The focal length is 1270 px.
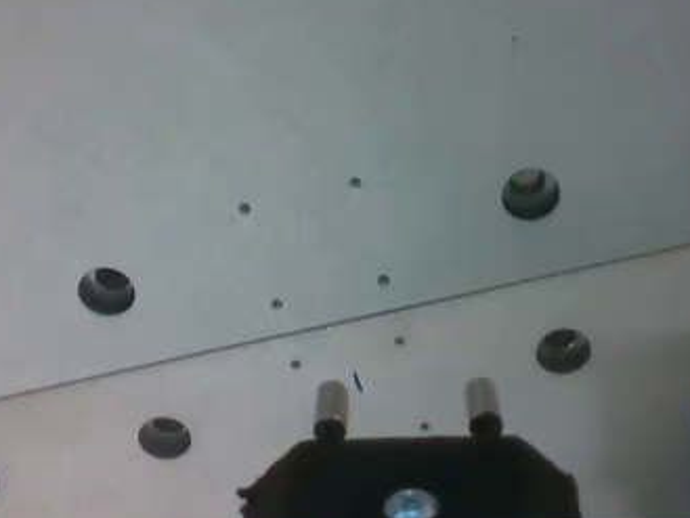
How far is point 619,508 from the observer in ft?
1.495

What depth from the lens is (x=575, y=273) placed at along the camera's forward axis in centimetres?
40.9

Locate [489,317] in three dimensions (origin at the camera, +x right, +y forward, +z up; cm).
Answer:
(4.8, 41.7, -1.9)

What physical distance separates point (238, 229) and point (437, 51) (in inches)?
3.36

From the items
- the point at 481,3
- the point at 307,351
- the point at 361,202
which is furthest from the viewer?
the point at 307,351

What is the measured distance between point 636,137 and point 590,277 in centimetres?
5.0

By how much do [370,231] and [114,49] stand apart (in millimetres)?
96

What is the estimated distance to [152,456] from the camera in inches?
17.55

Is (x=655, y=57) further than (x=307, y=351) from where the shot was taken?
No

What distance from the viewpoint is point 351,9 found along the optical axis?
0.367m

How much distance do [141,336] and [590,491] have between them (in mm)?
167

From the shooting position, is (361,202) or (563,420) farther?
(563,420)

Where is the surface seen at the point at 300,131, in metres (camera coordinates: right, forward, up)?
(-0.013, 0.386, 0.039)

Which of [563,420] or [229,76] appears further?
[563,420]

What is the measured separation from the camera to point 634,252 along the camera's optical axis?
404 mm

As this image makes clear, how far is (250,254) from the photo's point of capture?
407 mm

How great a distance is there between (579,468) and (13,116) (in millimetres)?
225

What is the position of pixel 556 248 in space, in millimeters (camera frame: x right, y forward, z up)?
(68, 404, 3)

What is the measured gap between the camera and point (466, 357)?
16.73 inches

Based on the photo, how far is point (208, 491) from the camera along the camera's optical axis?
0.453 m

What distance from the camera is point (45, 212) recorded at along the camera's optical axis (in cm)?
40.0

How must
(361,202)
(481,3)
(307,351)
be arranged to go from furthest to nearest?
(307,351) → (361,202) → (481,3)

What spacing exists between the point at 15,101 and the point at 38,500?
0.151m
